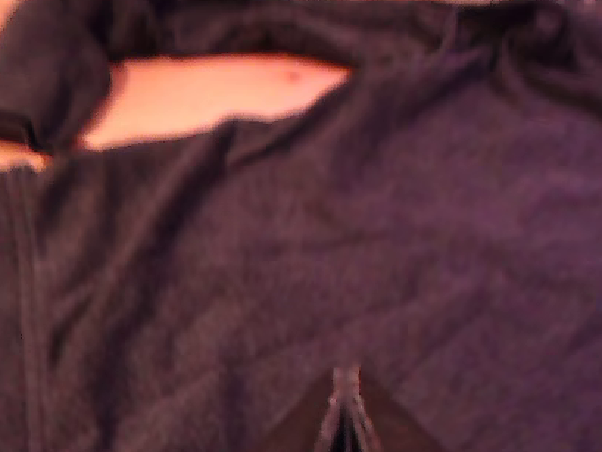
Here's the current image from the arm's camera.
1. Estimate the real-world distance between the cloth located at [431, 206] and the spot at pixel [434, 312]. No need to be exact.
Approximately 76 mm.
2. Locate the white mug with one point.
Can't see any white mug.
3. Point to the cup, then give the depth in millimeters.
Cup not found.
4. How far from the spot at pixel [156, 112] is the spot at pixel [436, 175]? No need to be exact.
Approximately 168 mm.
